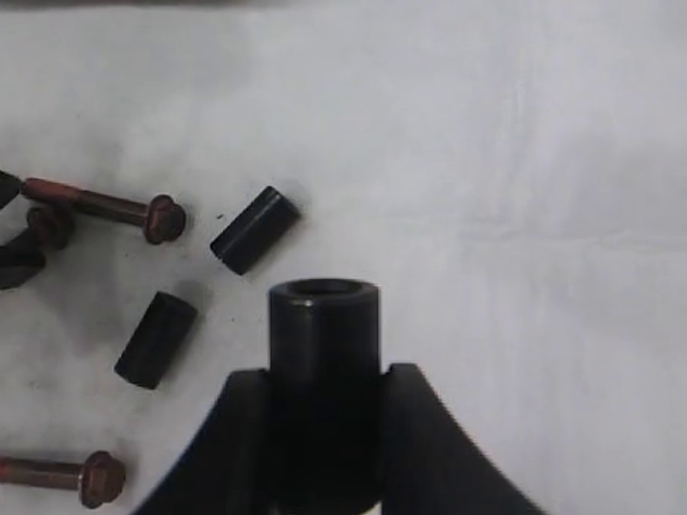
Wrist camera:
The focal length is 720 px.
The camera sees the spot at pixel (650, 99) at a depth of 257 mm.
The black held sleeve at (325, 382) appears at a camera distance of 107 mm.
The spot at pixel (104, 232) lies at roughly 291 mm from the camera.
